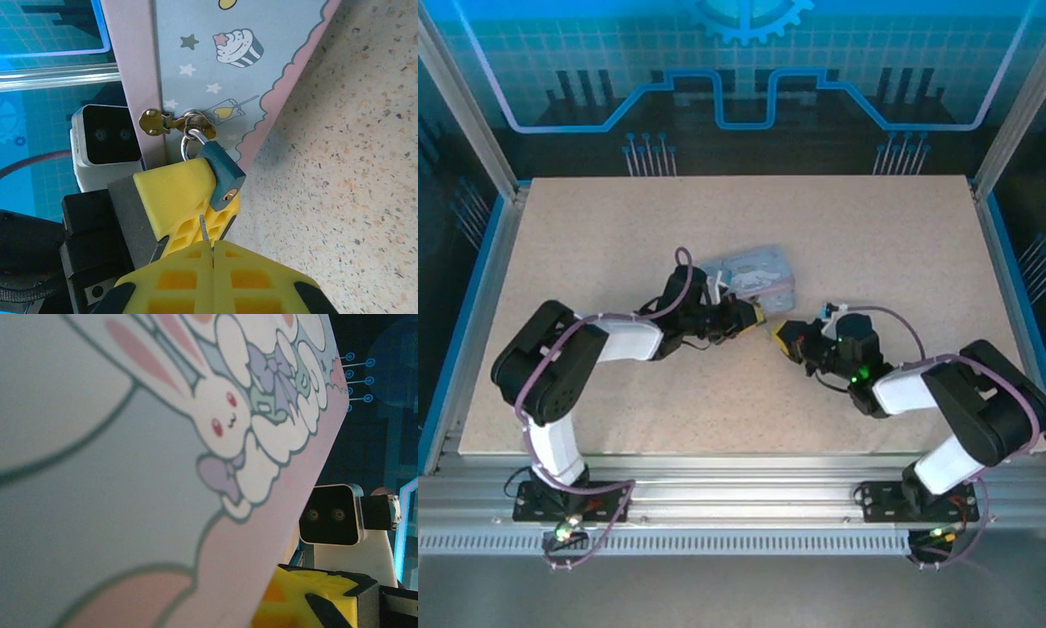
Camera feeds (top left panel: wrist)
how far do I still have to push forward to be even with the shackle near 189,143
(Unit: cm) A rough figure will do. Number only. 6
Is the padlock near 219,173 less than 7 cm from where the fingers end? yes
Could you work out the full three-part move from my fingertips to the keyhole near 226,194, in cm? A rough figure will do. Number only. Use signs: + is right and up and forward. 1, 1, 3
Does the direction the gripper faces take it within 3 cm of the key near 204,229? yes
